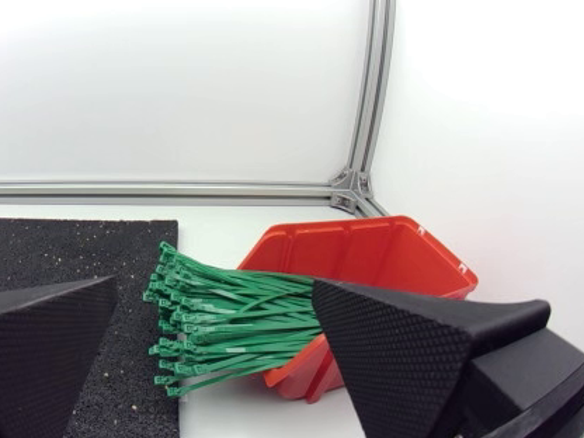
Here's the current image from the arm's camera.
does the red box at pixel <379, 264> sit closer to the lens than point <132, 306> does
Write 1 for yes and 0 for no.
0
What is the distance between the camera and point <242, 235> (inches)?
20.8
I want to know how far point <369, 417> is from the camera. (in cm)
7.2
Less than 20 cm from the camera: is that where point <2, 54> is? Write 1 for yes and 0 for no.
0
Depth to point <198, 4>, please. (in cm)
45.0
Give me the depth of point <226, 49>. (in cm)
50.8
